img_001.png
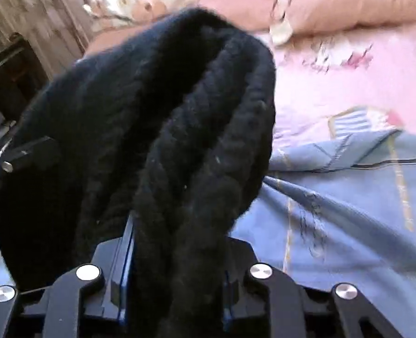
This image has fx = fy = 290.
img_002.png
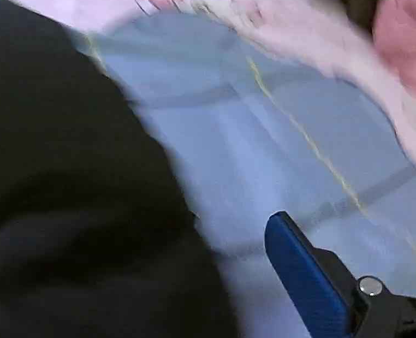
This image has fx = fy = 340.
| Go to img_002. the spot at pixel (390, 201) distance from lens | 0.271 metres |
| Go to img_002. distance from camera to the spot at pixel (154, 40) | 0.366 metres |
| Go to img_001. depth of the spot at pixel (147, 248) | 0.096 metres |
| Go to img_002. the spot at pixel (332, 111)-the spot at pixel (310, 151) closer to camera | The spot at pixel (310, 151) |
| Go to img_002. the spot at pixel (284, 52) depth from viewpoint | 0.419 metres |
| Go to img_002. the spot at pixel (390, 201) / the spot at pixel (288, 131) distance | 0.119 metres |
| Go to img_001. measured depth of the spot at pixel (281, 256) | 0.273 metres |
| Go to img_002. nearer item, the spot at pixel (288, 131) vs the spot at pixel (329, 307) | The spot at pixel (329, 307) |
